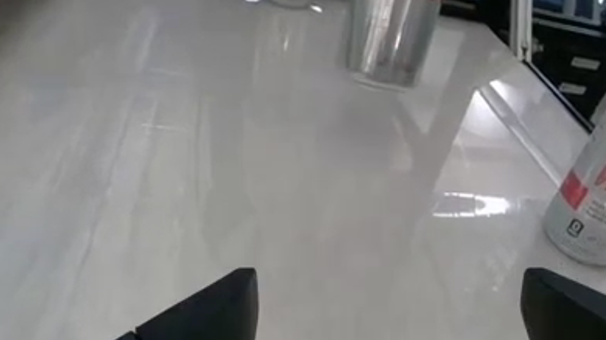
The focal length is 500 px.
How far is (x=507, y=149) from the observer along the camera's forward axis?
415 millimetres

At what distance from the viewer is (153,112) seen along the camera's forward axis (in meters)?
0.358

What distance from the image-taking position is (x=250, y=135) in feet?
1.180

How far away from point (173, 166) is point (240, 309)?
233 millimetres

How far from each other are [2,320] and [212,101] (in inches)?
8.54

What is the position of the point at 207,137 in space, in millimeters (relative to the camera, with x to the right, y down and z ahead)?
(-63, -21, 346)

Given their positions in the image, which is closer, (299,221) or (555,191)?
(299,221)

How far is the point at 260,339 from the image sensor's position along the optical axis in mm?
224

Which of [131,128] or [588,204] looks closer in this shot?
[588,204]

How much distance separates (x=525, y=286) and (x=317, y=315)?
0.151 m

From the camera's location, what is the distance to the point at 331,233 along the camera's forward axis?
292mm

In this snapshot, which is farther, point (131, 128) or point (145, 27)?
point (145, 27)

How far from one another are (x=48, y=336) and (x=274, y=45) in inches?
13.81

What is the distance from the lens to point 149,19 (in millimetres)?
483

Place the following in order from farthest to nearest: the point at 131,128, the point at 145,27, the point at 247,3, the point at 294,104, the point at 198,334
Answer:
the point at 247,3 → the point at 145,27 → the point at 294,104 → the point at 131,128 → the point at 198,334

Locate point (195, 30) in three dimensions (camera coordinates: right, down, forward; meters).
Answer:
(-0.098, -0.128, 0.482)

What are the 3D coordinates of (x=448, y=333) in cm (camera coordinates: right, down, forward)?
(7.4, 8.3, 24.5)

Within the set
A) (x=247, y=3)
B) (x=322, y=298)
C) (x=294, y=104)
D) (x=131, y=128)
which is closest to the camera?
(x=322, y=298)

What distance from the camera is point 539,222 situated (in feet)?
1.109

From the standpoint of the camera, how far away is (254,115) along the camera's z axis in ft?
1.253

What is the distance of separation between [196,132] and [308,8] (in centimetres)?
31.1

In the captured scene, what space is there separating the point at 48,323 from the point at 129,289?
3.5cm

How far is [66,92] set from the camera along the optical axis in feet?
1.164
